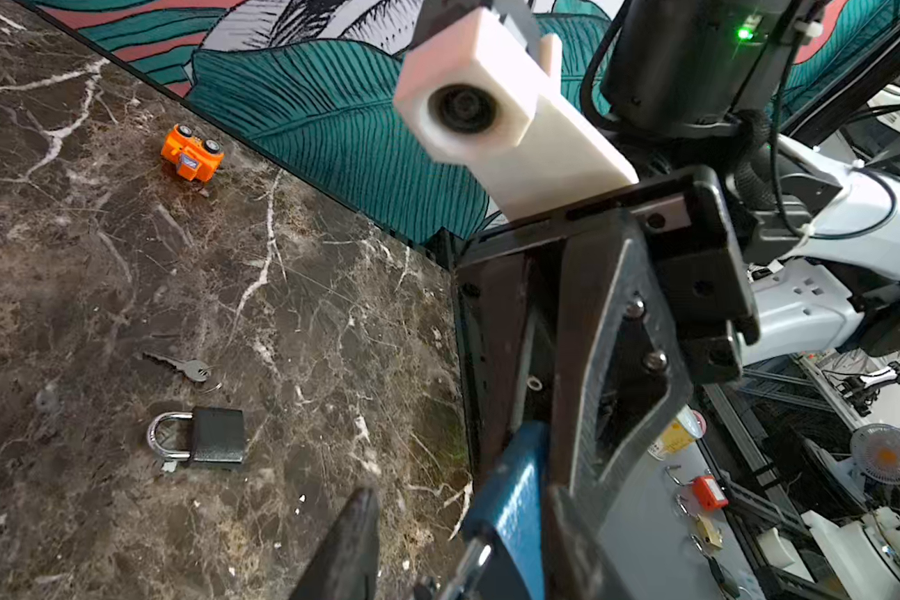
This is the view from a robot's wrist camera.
### If the camera turned toward the orange toy car and badly overshot, from which edge of the view would the orange toy car leave, right or left?
right

### A caption banner slides in from one edge of the photo. From which edge, bottom or top, must it come to cover the orange toy car before the silver key at x=198, y=372?
top

### If the orange toy car were pushed a little toward the right edge of the frame, would it get farther from the centre?
no

### Sweeping your gaze down the frame from its upper edge, which would you notice first, the orange toy car or the silver key at x=198, y=372?
the orange toy car

